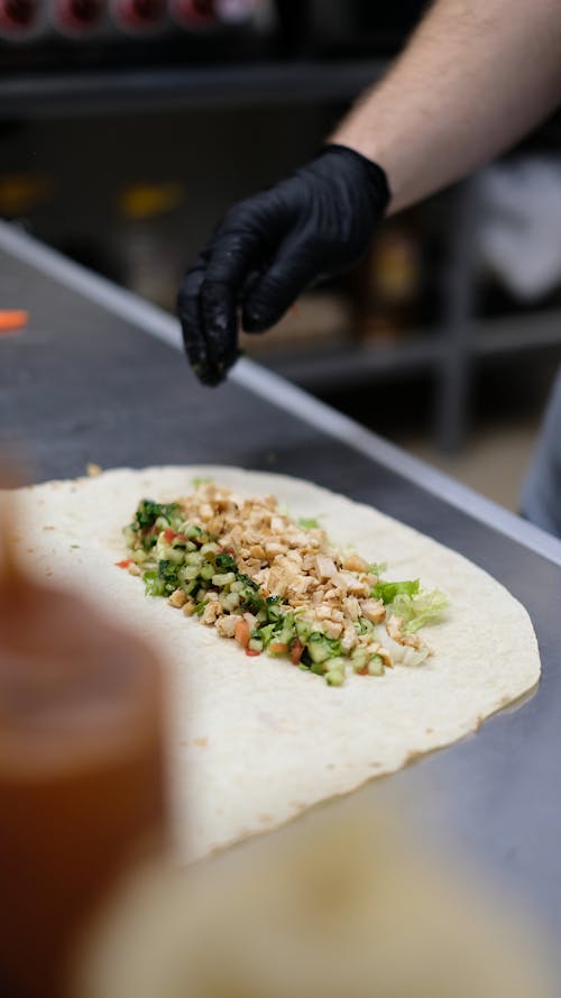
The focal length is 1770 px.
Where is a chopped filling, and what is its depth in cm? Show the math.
Position in the image: (276, 584)
Edge pixels: (130, 523), (429, 649)
Span in pixels = sqrt((429 - 130)^2 + (649 - 523)^2) = 324 px
Physical span: about 18.2 cm
Distance from the camera = focal length * physical span / span in pixels = 1770 * 18.2 / 324 = 99.4 cm
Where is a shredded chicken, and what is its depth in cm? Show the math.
Position in the image: (291, 570)
Edge pixels: (178, 501), (421, 647)
Span in pixels = sqrt((421 - 178)^2 + (647 - 501)^2) = 283 px
Physical span: about 16.0 cm
Distance from the camera = focal length * physical span / span in pixels = 1770 * 16.0 / 283 = 100.1 cm
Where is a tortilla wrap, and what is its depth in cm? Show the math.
Position in the image: (269, 699)
Edge pixels: (23, 556), (476, 722)
Span in pixels = sqrt((476 - 23)^2 + (722 - 556)^2) = 482 px
Physical span: about 25.5 cm
Distance from the camera = focal length * physical span / span in pixels = 1770 * 25.5 / 482 = 93.6 cm
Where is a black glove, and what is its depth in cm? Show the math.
Position in the image: (277, 253)
Edge pixels: (185, 345), (369, 161)
Span in pixels = sqrt((369 - 185)^2 + (345 - 161)^2) = 260 px
Physical span: about 17.6 cm
Distance from the camera = focal length * physical span / span in pixels = 1770 * 17.6 / 260 = 119.8 cm
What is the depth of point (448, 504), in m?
1.141
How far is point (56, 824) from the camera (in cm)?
65.0
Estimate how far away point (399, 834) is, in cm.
83.8
